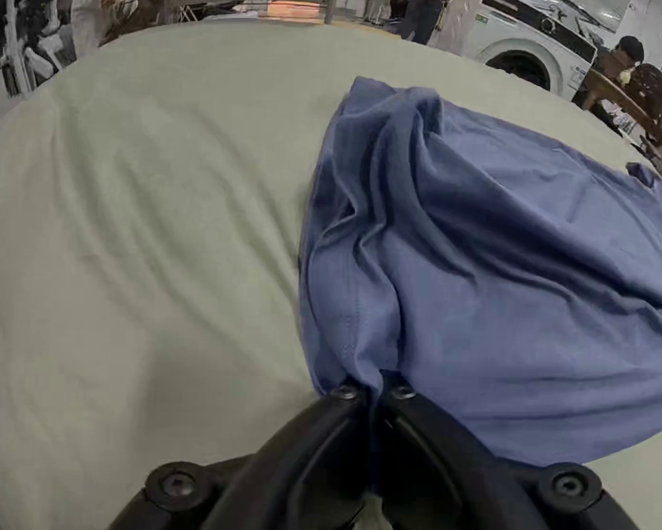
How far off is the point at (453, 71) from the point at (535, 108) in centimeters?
Straight line: 17.0cm.
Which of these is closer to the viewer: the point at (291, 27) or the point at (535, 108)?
The point at (535, 108) is closest.
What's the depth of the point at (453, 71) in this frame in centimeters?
37.8cm, roughly.
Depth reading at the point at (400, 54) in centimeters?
Roughly 38.9cm from the viewpoint.
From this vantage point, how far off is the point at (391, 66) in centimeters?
The point at (391, 66) sits about 31.9cm away.
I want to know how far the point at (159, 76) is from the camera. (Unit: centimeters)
It's roughly 23.9cm from the lens.
